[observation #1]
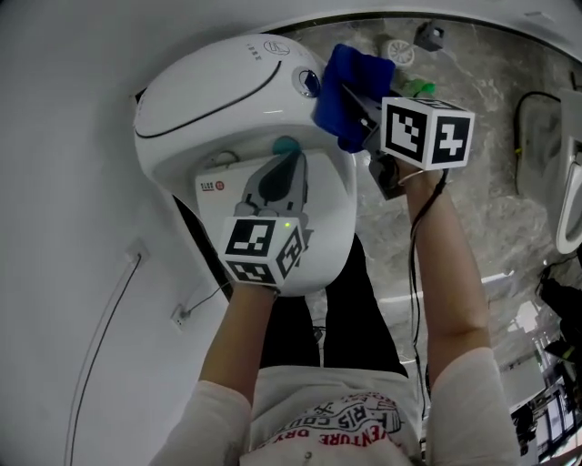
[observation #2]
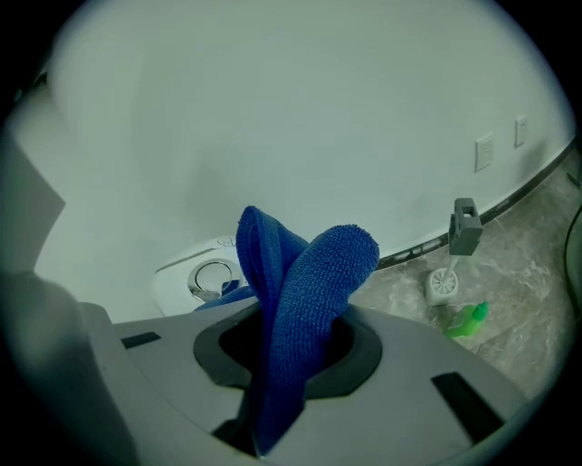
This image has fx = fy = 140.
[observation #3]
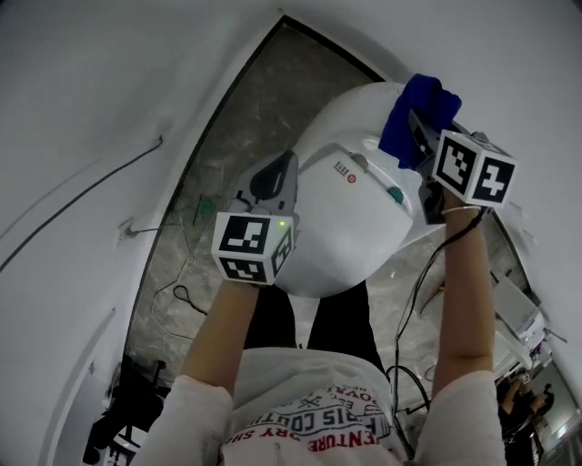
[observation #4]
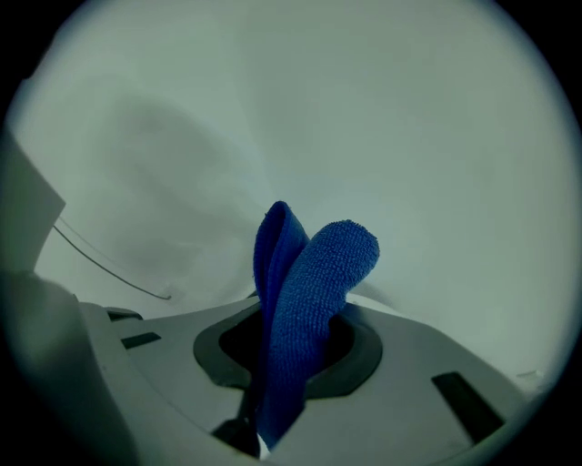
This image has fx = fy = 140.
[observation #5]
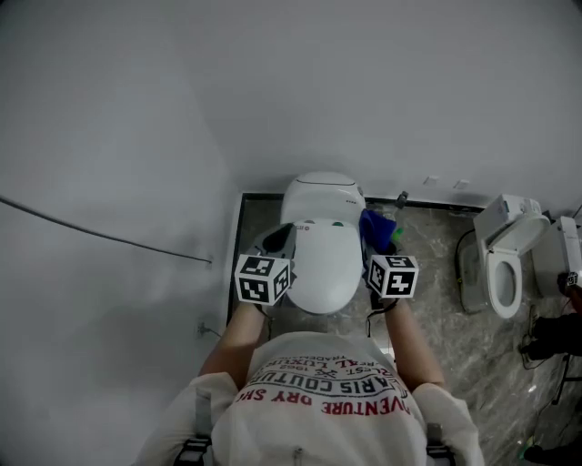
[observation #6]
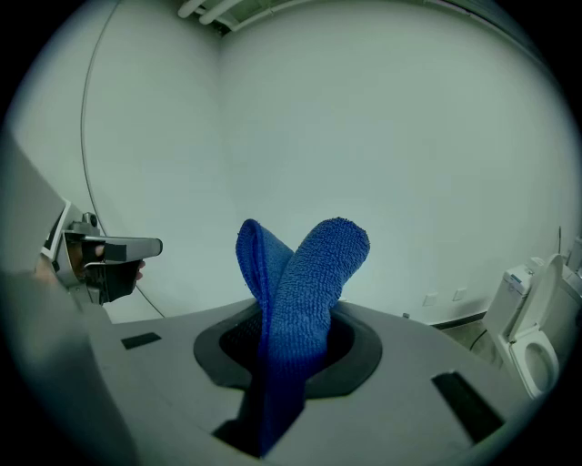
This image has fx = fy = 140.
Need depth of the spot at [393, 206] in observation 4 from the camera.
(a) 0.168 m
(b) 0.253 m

(b)

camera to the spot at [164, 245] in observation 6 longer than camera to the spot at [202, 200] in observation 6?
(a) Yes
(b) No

(b)

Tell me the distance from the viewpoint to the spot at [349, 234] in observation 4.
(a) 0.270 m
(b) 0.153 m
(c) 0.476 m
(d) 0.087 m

(d)

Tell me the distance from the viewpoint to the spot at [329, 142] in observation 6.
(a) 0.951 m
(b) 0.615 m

(b)

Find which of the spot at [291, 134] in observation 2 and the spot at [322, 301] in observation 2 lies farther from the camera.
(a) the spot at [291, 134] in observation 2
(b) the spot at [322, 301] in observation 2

(a)

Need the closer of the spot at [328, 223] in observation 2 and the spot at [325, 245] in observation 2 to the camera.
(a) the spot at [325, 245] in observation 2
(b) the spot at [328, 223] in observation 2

(a)

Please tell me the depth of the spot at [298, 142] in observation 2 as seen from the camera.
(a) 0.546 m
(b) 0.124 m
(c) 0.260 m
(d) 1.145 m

(c)

